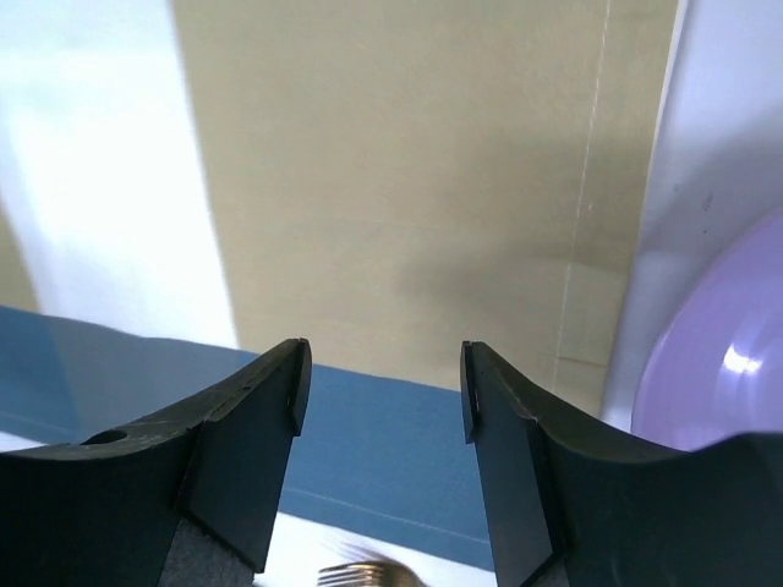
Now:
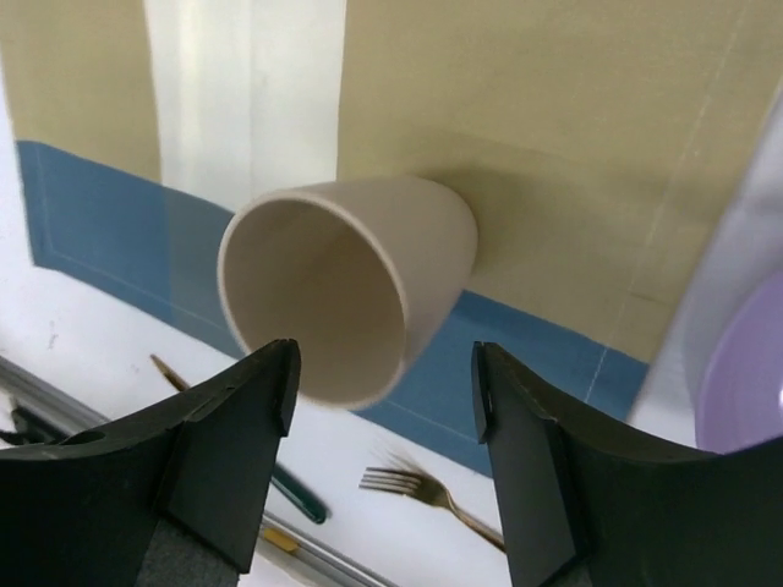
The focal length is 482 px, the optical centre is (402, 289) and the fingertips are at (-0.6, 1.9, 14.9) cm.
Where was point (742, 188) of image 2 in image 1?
[644, 234]
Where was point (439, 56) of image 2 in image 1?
[299, 141]
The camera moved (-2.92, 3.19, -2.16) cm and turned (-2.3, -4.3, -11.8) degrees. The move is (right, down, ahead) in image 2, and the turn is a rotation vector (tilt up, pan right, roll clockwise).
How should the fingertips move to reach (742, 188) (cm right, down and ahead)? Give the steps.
Same point in image 1: (644, 234)
Lens distortion: small
Without the rotation = (644, 234) rotated by (2.3, 4.3, 11.8) degrees = (700, 269)
Parallax in y = 269 - 188 = 81 px
Pixels from centre = 269 - 289 = -20 px
Depth = (focal length * move down - pixels from centre * move ahead) / parallax = (482 * 3.19 - (-20) * (-2.16)) / 81 = (1537.58 - 43.2) / 81 = 1494.38 / 81 = 18.4 cm
Right of the camera: about 13.1 cm
Down from the camera: about -3.9 cm
From the fingertips = (right, down, depth) - fingertips = (13.1, -3.9, 18.4) - (-0.6, 1.9, 14.9) = (13.7, -5.8, 3.5) cm
Between the fingers? no
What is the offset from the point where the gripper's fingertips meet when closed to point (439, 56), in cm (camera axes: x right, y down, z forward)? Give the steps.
Same point in image 1: (299, 141)
Lens distortion: small
Without the rotation = (299, 141) rotated by (2.3, 4.3, 11.8) degrees = (369, 107)
Parallax in x = 369 - 439 = -70 px
Pixels from centre = 369 - 402 = -33 px
Depth = (focal length * move right - pixels from centre * move ahead) / parallax = (482 * (-2.92) - (-33) * (-2.16)) / (-70) = (-1407.44 - 71.28) / (-70) = -1478.72 / (-70) = 21.1 cm
Right of the camera = (x - centre x) * depth / focal length = (439 - 402) * 21.1 / 482 = 1.6 cm
Down from the camera = (y - centre y) * depth / focal length = (56 - 289) * 21.1 / 482 = -10.2 cm
From the fingertips = (right, down, depth) - fingertips = (1.6, -10.2, 21.1) - (-0.6, 1.9, 14.9) = (2.2, -12.1, 6.2) cm
Between the fingers? no
